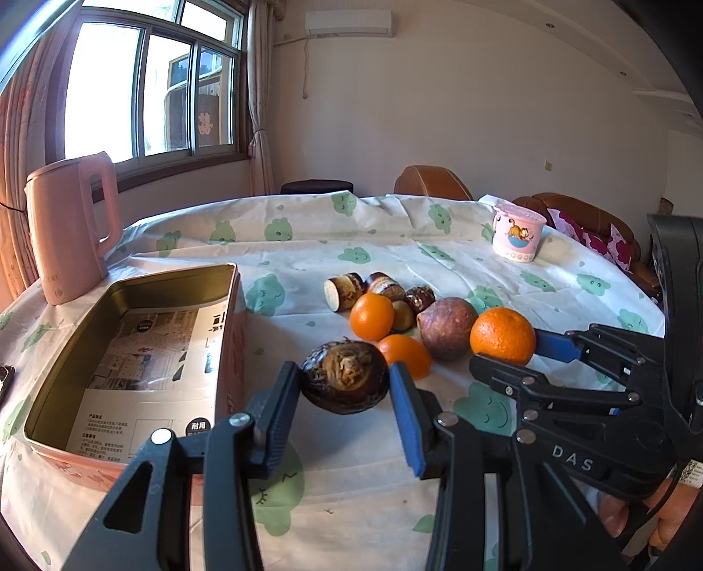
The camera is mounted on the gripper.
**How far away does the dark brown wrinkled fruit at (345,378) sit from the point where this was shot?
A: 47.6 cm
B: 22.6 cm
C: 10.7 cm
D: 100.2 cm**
C

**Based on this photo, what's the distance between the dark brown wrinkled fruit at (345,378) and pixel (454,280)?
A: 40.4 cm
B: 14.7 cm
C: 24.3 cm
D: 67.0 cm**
C

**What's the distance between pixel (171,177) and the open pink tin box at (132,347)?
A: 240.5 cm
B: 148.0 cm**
B

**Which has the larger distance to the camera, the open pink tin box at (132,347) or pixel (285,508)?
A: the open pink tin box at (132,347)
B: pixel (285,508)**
A

